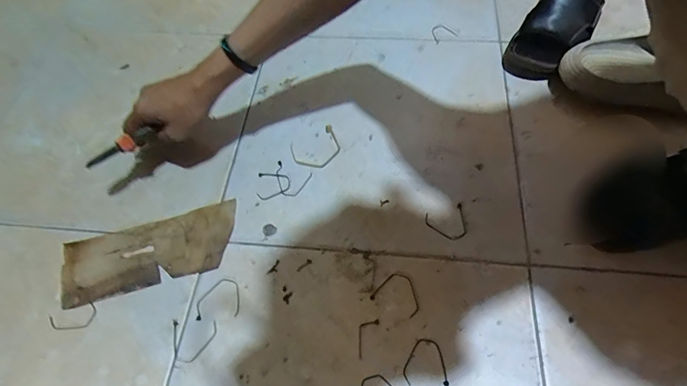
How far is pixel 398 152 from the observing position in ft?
1.867

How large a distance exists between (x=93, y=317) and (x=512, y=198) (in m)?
0.541

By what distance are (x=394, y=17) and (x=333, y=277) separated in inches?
19.17

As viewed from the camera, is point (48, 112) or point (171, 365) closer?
point (171, 365)

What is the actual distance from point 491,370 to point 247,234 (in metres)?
0.328

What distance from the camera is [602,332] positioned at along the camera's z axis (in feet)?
1.459

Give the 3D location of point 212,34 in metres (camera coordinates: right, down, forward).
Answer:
(-0.251, -0.305, 0.774)

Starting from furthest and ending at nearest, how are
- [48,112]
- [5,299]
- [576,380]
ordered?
[48,112], [5,299], [576,380]

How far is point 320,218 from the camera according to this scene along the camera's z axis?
0.531 m

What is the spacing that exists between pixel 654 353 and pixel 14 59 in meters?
0.981

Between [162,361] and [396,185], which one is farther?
[396,185]

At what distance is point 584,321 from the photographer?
45.0 centimetres

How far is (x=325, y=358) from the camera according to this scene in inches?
17.30

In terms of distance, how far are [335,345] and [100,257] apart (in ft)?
1.068

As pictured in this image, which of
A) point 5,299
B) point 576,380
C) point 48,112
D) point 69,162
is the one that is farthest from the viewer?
point 48,112

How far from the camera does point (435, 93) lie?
2.076 ft

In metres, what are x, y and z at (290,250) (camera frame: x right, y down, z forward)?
(-0.067, 0.073, 0.510)

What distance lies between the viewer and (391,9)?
2.377 ft

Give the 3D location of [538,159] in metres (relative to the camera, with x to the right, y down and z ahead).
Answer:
(0.270, -0.046, 0.558)

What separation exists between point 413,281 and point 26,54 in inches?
27.66

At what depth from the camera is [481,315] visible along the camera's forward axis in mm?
457

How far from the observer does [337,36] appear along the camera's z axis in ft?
2.321

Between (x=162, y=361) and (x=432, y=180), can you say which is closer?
(x=162, y=361)
